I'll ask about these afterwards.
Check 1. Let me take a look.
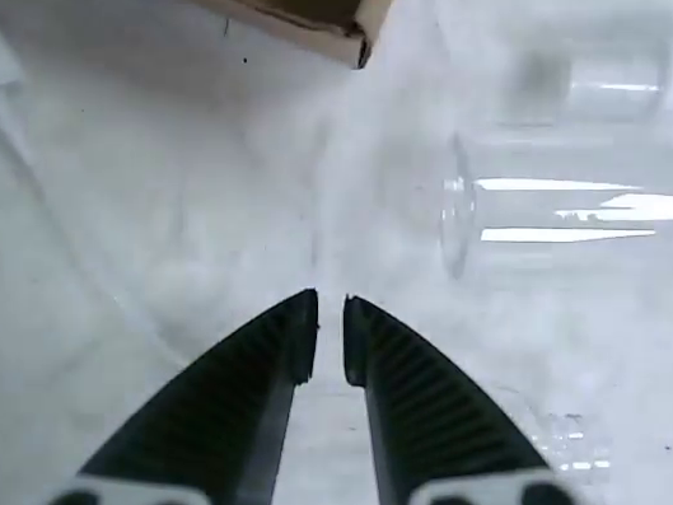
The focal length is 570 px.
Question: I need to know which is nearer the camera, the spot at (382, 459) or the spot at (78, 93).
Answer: spot at (382, 459)

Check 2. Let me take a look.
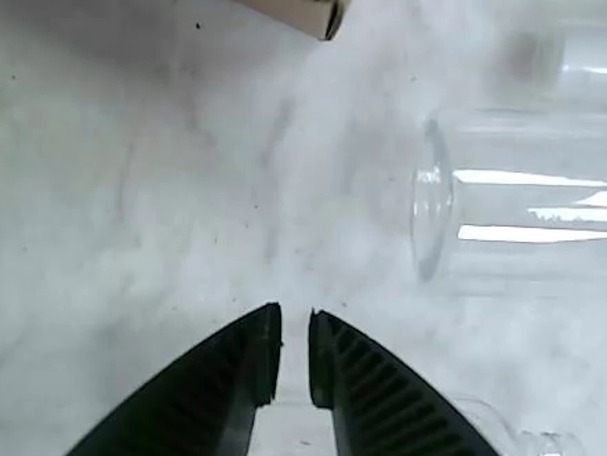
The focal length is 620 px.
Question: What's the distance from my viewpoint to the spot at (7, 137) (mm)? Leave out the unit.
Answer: 168

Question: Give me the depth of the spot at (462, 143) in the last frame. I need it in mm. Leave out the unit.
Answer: 165

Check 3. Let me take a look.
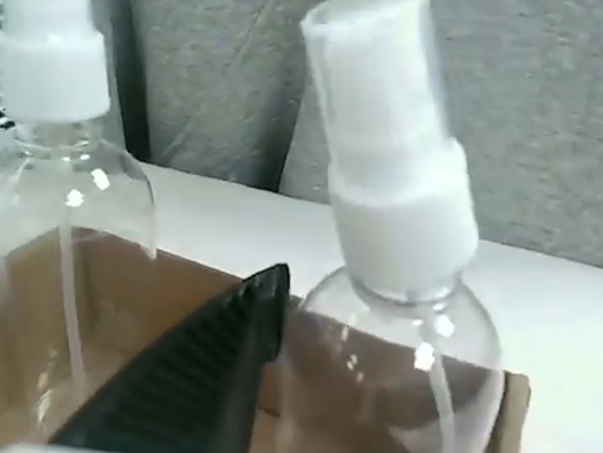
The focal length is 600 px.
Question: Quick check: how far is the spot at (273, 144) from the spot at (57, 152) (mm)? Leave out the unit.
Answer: 202

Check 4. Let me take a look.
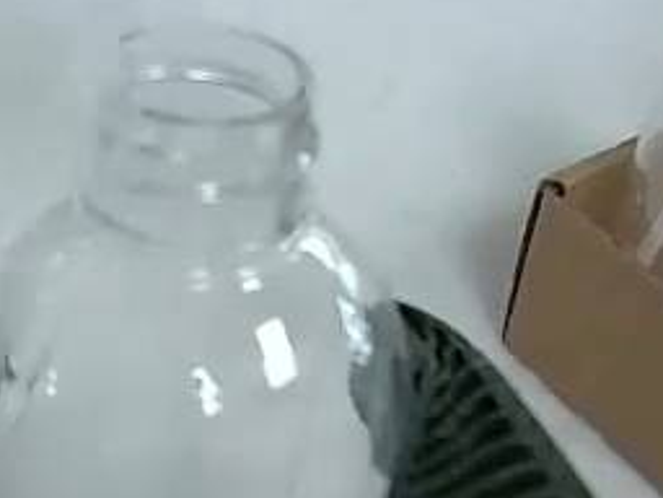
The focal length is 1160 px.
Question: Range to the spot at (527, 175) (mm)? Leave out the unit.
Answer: 340

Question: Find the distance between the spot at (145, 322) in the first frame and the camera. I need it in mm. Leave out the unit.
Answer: 178

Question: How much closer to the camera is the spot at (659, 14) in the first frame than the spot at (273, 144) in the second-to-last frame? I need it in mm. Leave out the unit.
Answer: 184

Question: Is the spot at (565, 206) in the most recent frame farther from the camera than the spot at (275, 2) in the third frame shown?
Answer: no

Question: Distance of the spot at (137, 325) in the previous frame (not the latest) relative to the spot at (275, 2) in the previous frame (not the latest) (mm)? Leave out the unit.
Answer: 177

